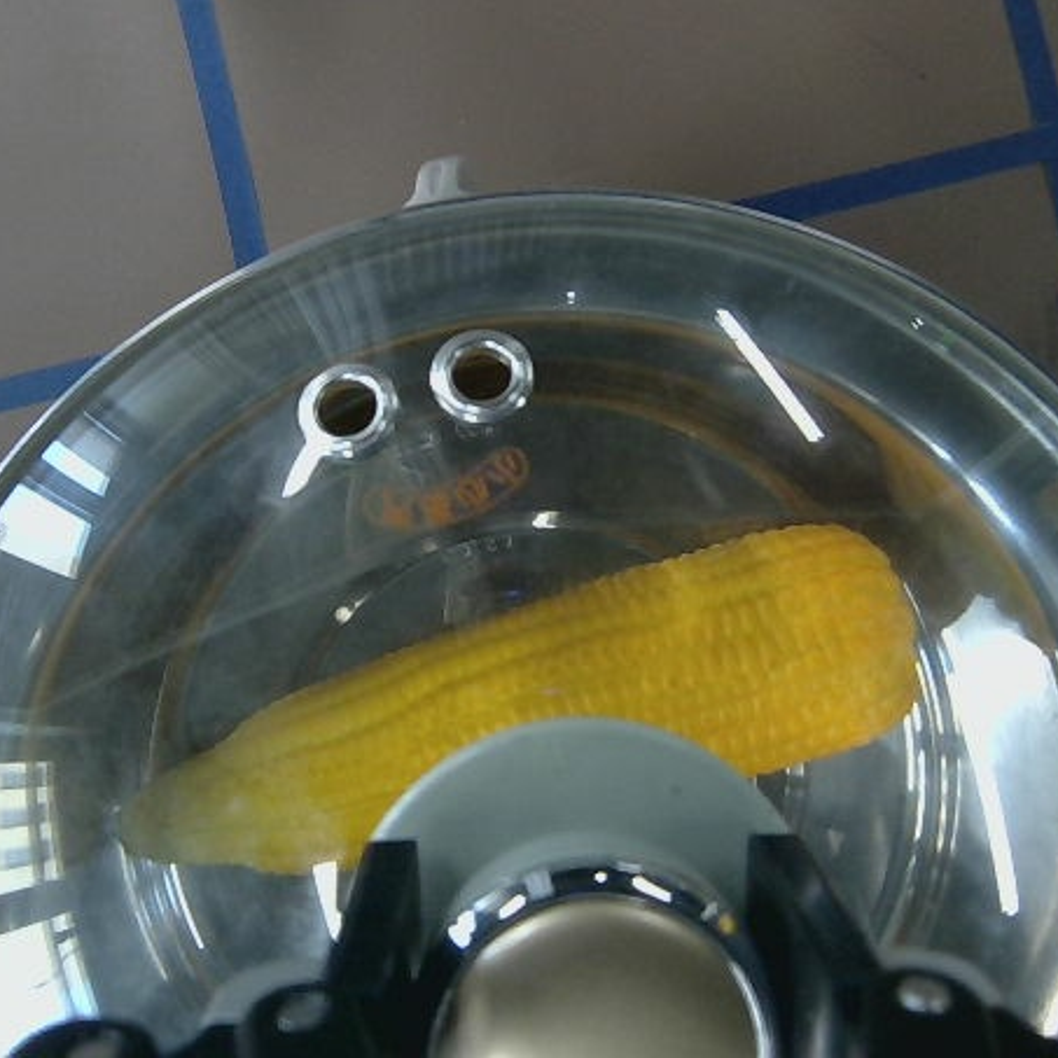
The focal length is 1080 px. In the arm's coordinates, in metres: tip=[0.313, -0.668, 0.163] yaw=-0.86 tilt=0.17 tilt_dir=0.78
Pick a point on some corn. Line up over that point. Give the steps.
Corn: pixel (762, 648)
Where the gripper would land: (582, 895)
Gap right in the picture: about 0.041 m
Gap up in the picture: about 0.032 m
Picture right, in the arm's axes = (cos(yaw), sin(yaw)) = (cos(-0.86), sin(-0.86)) = (0.652, -0.758)
Picture up, in the arm's axes = (-sin(yaw), cos(yaw)) = (0.758, 0.652)
Move = gap right * picture right + gap up * picture up = 0.041 * (0.652, -0.758) + 0.032 * (0.758, 0.652) = (0.051, -0.010) m
New position = tip + move = (0.313, -0.668) + (0.051, -0.010) = (0.364, -0.678) m
Length of the move = sqrt(0.051^2 + (-0.010)^2) = 0.052 m
Lined up before moving (within 0.02 m)? 0.052 >= 0.02, so no
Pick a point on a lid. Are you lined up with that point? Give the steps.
Lid: pixel (311, 386)
Where the gripper would land: (582, 895)
Gap right in the picture: about -0.047 m
Gap up in the picture: about 0.083 m
Picture right, in the arm's axes = (cos(yaw), sin(yaw)) = (cos(-0.86), sin(-0.86)) = (0.652, -0.758)
Picture up, in the arm's axes = (-sin(yaw), cos(yaw)) = (0.758, 0.652)
Move = gap right * picture right + gap up * picture up = -0.047 * (0.652, -0.758) + 0.083 * (0.758, 0.652) = (0.032, 0.090) m
New position = tip + move = (0.313, -0.668) + (0.032, 0.090) = (0.345, -0.578) m
Length of the move = sqrt(0.032^2 + 0.090^2) = 0.096 m
Lined up (within 0.02 m)? 0.096 >= 0.02, so no
